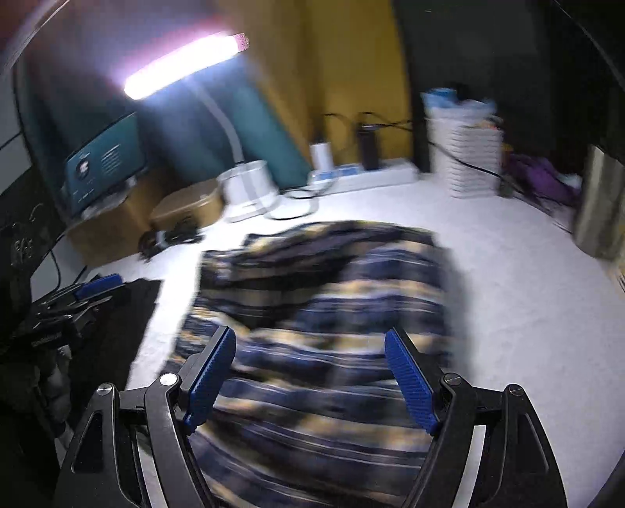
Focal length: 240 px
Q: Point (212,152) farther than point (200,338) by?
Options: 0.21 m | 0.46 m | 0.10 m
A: 0.21 m
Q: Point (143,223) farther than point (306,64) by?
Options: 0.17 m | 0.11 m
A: 0.11 m
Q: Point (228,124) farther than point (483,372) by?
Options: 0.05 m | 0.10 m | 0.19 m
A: 0.19 m
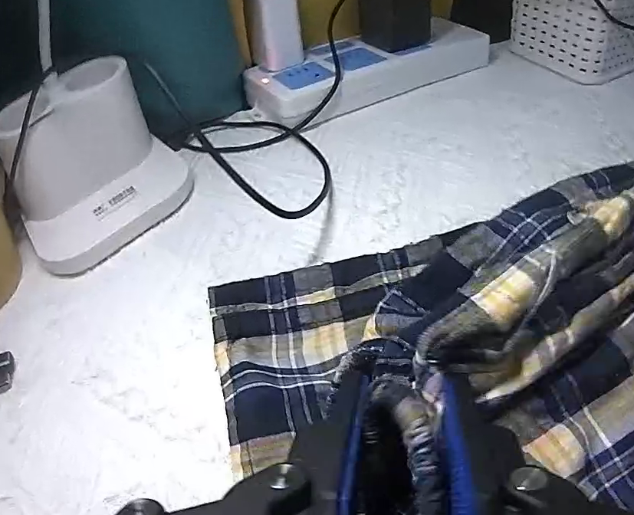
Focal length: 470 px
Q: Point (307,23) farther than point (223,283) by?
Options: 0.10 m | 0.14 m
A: 0.10 m
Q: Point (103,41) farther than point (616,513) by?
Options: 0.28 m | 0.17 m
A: 0.17 m
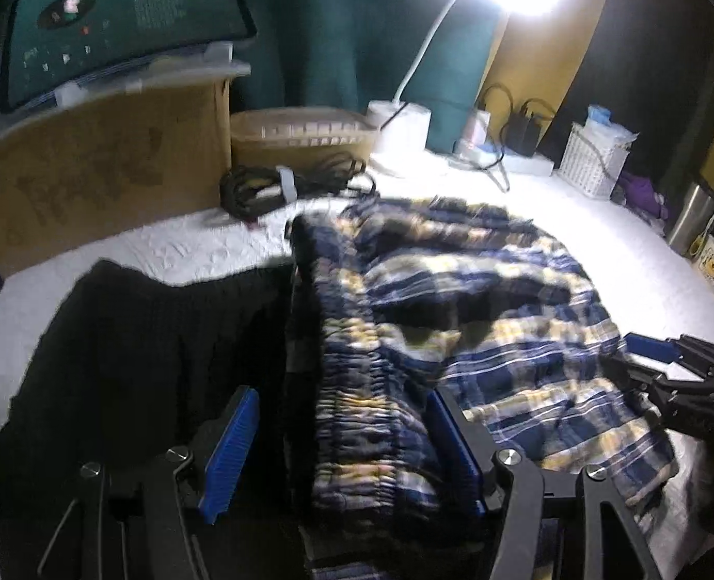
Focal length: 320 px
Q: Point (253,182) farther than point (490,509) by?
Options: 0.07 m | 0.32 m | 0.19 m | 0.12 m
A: 0.19 m
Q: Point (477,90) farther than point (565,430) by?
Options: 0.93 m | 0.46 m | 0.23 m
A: 0.23 m
